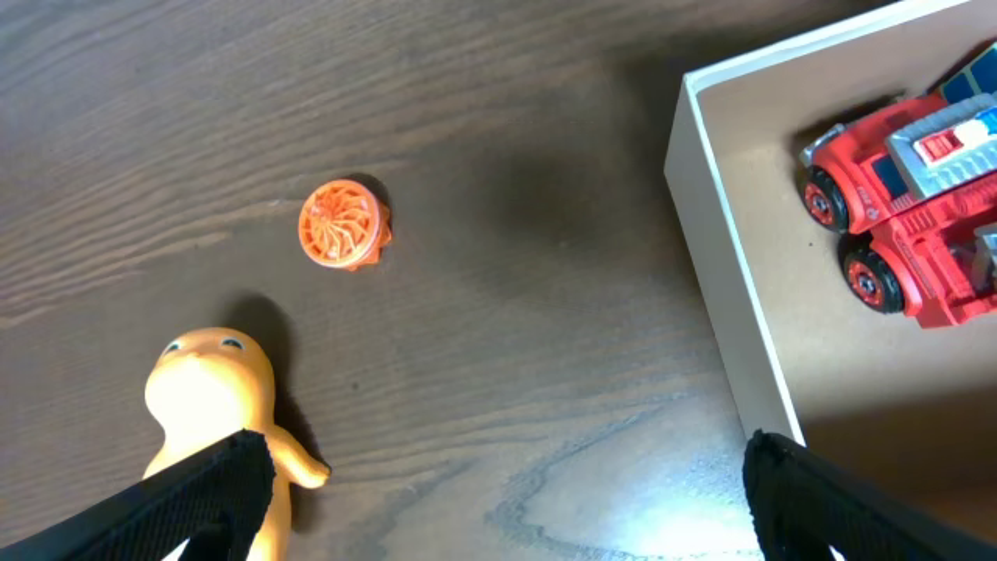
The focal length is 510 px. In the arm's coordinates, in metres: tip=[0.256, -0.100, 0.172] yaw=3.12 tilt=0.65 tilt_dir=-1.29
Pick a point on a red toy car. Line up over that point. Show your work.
Red toy car: pixel (901, 169)
Spot straight below the gripper: (575, 399)
Gap right in the picture ≈ 0.131 m
Gap up in the picture ≈ 0.092 m
Picture right, in the arm's axes = (cos(yaw), sin(yaw)) = (cos(3.12), sin(3.12)) = (-1.000, 0.022)
Picture up, in the arm's axes = (-sin(yaw), cos(yaw)) = (-0.022, -1.000)
Move = gap right × picture right + gap up × picture up = 0.131 × (-1.000, 0.022) + 0.092 × (-0.022, -1.000) = (-0.133, -0.089) m
New position = tip + move = (0.256, -0.100) + (-0.133, -0.089) = (0.123, -0.189) m
Length of the move = √((-0.133)² + (-0.089)²) = 0.160 m
Already lined up (within 0.02 m)? 0.160 ≥ 0.02, so no
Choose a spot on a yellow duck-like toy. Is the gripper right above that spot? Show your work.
Yellow duck-like toy: pixel (209, 387)
Spot straight below the gripper: (575, 399)
Gap right in the picture ≈ -0.181 m
Gap up in the picture ≈ 0.005 m
Picture right, in the arm's axes = (cos(yaw), sin(yaw)) = (cos(3.12), sin(3.12)) = (-1.000, 0.022)
Picture up, in the arm's axes = (-sin(yaw), cos(yaw)) = (-0.022, -1.000)
Move = gap right × picture right + gap up × picture up = -0.181 × (-1.000, 0.022) + 0.005 × (-0.022, -1.000) = (0.181, -0.009) m
New position = tip + move = (0.256, -0.100) + (0.181, -0.009) = (0.437, -0.109) m
Length of the move = √(0.181² + (-0.009)²) = 0.181 m
Lined up (within 0.02 m)? 0.181 ≥ 0.02, so no
